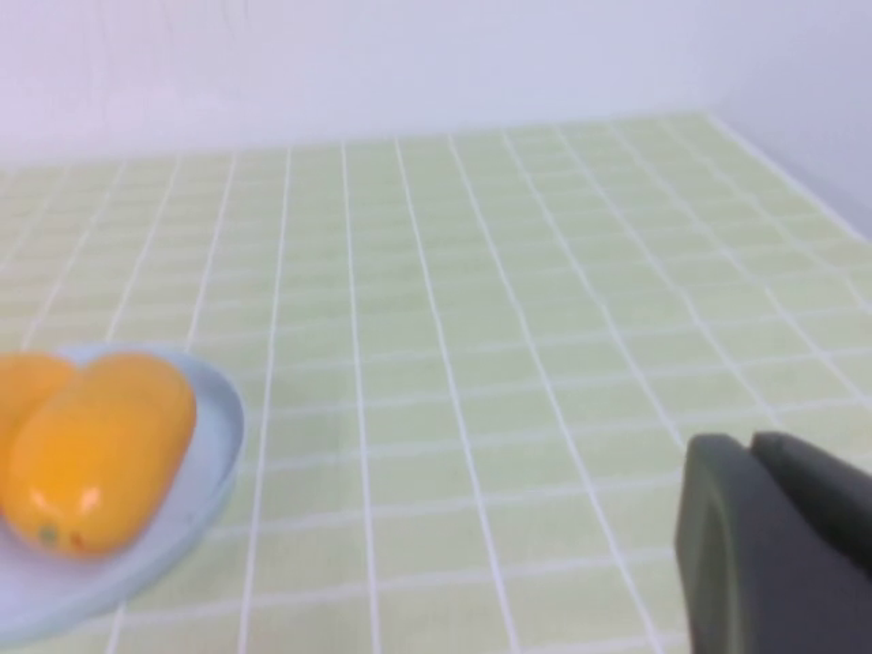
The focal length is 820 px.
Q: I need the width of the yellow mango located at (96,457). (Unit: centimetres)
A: The yellow mango located at (96,457): about 6.2 centimeters.
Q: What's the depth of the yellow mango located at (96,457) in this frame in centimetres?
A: About 32.4 centimeters from the camera.
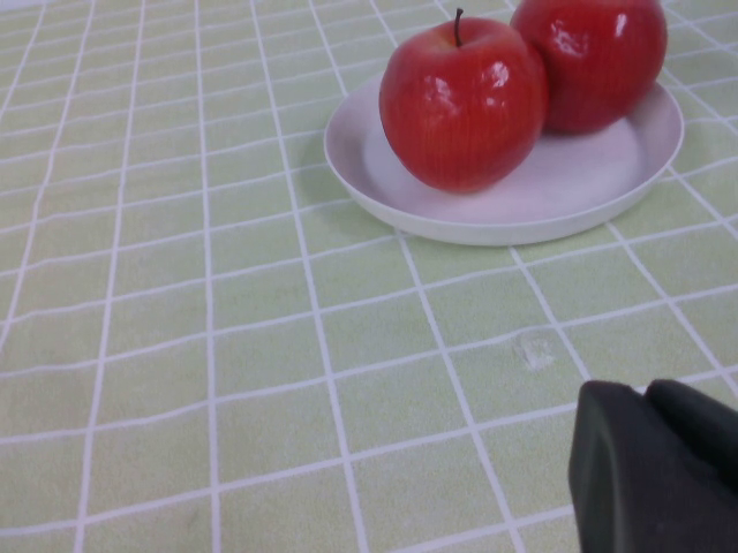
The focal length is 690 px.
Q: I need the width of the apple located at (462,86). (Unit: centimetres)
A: The apple located at (462,86): about 7.8 centimeters.
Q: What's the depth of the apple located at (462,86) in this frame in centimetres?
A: About 30.2 centimeters from the camera.
